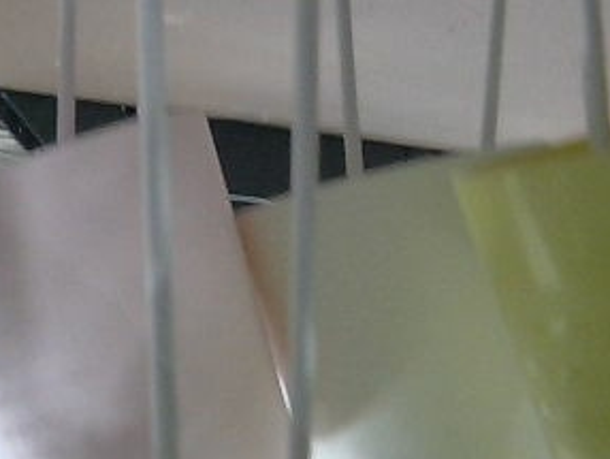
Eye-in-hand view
For this image, is point (190,82) less than 20 centimetres away from the camera? Write 1 for yes and 0 for no.
0

I'd like to know the distance between point (608,60) and point (203,368).
29.5 centimetres

For this image, is point (203,368) less than 30 centimetres away from the camera? Write 1 for yes and 0 for no.
1

Which is further into the scene, point (608,60) or point (412,308)?
point (608,60)

From the camera's point of view, is point (227,82) or point (195,410) farther away?
point (227,82)

